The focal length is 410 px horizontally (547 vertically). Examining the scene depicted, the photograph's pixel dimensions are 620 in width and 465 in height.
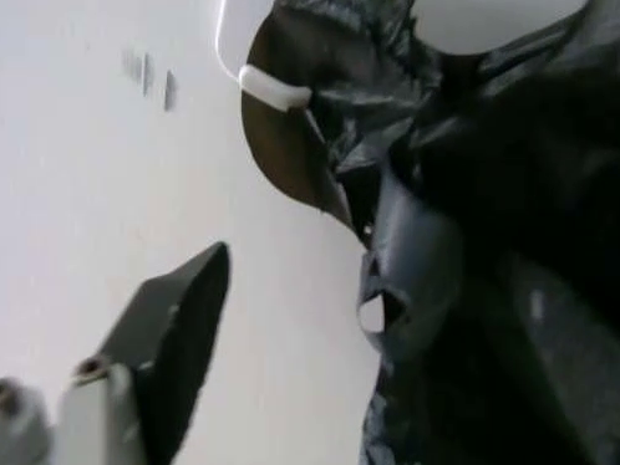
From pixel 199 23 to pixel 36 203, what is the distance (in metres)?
0.19

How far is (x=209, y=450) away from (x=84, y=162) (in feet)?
0.72

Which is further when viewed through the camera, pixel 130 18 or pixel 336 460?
pixel 336 460

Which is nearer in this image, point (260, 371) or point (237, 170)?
point (237, 170)

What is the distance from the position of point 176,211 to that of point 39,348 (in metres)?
0.26

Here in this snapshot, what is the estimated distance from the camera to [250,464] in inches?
13.97

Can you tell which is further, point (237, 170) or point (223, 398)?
point (223, 398)

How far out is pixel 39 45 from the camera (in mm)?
229

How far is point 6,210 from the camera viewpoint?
316 millimetres

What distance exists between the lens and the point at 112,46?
211 millimetres

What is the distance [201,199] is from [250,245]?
0.03 m

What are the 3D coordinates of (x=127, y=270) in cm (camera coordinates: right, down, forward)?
(-13.1, 2.1, 29.3)

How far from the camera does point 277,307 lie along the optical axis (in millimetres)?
252

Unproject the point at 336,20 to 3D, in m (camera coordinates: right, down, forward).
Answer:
(0.008, -0.046, 0.120)

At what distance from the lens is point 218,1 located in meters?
0.18

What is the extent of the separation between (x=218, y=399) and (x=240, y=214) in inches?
5.92

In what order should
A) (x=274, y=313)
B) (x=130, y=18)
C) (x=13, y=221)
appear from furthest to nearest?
(x=13, y=221) → (x=274, y=313) → (x=130, y=18)

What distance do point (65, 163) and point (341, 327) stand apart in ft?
0.64

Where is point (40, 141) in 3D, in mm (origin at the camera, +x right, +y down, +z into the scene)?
(-172, -44, 265)

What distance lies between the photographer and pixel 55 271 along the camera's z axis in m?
0.33

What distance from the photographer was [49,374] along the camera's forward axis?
41.8cm

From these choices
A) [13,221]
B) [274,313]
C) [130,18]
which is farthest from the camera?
[13,221]

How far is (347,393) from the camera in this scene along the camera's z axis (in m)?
0.26
